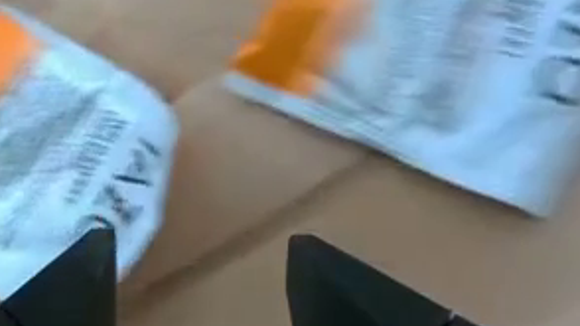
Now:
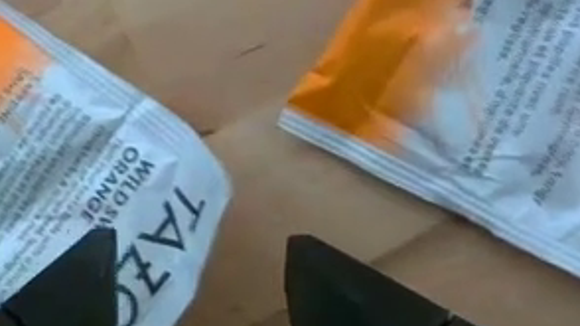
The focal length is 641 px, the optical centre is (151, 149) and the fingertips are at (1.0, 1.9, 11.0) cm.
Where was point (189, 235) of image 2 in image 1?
[153, 174]
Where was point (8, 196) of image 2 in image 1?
[16, 156]
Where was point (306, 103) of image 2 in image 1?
[245, 67]
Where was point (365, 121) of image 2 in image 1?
[292, 77]
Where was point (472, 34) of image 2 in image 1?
[372, 2]
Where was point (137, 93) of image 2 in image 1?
[112, 68]
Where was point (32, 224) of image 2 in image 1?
[35, 177]
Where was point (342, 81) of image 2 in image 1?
[270, 47]
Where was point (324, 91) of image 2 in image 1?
[257, 56]
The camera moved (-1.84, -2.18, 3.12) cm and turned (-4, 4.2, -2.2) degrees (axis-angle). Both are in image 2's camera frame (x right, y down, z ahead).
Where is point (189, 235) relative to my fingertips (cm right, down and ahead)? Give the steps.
Match in image 1: (153, 174)
Lens distortion: small
Without the rotation = (153, 174) rotated by (4, -4.2, 2.2) degrees = (106, 128)
Disparity in y = 128 − 235 = -107 px
Pixels from centre = 128 − 149 = -21 px
Depth = (focal length × move down − pixels from centre × move ahead) ÷ disparity = (641 × (-2.18) − (-21) × 3.12) ÷ (-107) = (-1397.38 − (-65.52)) ÷ (-107) = -1331.86 ÷ (-107) = 12.4 cm
Right of the camera = (x − centre x) × depth ÷ focal length = (189 − 151) × 12.4 ÷ 641 = 0.7 cm
Down from the camera = (y − centre y) × depth ÷ focal length = (235 − 149) × 12.4 ÷ 641 = 1.7 cm
Offset = (right, down, depth) − fingertips = (0.7, 1.7, 12.4) − (1.0, 1.9, 11.0) = (-0.3, -0.2, 1.4) cm
Is that point where the fingertips would close? maybe
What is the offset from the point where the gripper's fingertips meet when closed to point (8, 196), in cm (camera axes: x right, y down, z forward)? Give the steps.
Match in image 1: (16, 156)
Lens distortion: small
Without the rotation = (16, 156) rotated by (4, -4.2, 2.2) degrees = (-34, 105)
Disparity in y = 105 − 196 = -91 px
Pixels from centre = 105 − 149 = -44 px
Depth = (focal length × move down − pixels from centre × move ahead) ÷ disparity = (641 × (-2.18) − (-44) × 3.12) ÷ (-91) = (-1397.38 − (-137.28)) ÷ (-91) = -1260.1 ÷ (-91) = 13.8 cm
Right of the camera = (x − centre x) × depth ÷ focal length = (8 − 151) × 13.8 ÷ 641 = -3.1 cm
Down from the camera = (y − centre y) × depth ÷ focal length = (196 − 149) × 13.8 ÷ 641 = 1.0 cm
Offset = (right, down, depth) − fingertips = (-3.1, 1.0, 13.8) − (1.0, 1.9, 11.0) = (-4.1, -0.9, 2.8) cm
Is that point where the fingertips would close? no
